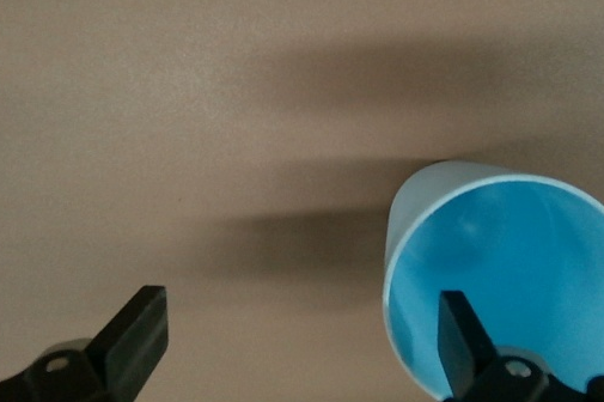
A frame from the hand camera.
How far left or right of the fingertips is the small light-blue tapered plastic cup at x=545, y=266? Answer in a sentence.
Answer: Measured left/right from the fingertips, the small light-blue tapered plastic cup at x=545, y=266 sits 9.6cm right.
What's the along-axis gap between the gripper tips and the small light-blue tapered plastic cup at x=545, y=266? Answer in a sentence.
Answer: The approach-axis offset between the TCP and the small light-blue tapered plastic cup at x=545, y=266 is 2.2cm.
